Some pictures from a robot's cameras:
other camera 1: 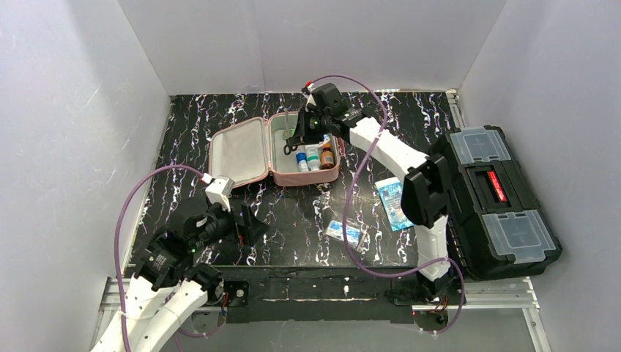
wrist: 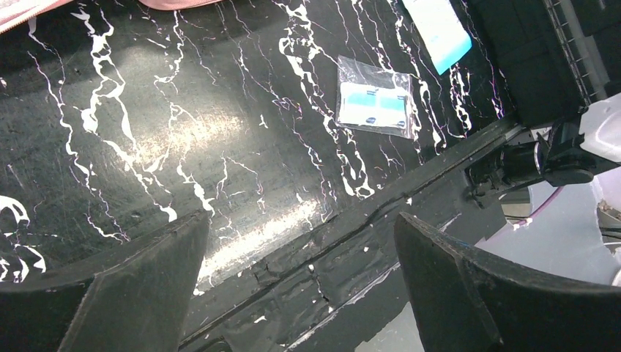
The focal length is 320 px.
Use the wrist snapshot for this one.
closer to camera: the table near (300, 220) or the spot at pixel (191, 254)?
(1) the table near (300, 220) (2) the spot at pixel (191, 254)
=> (2)
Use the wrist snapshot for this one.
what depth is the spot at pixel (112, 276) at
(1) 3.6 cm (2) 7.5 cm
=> (2)
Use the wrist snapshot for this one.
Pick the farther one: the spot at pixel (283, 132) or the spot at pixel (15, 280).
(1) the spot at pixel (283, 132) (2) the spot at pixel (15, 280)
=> (1)
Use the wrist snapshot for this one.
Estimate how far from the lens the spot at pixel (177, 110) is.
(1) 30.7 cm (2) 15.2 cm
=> (1)
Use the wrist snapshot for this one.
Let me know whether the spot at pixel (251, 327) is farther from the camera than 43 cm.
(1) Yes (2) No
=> (2)
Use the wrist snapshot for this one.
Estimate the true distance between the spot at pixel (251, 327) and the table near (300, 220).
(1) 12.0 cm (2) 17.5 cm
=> (1)
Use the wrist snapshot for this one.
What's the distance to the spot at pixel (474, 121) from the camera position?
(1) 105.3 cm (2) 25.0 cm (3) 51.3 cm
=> (3)
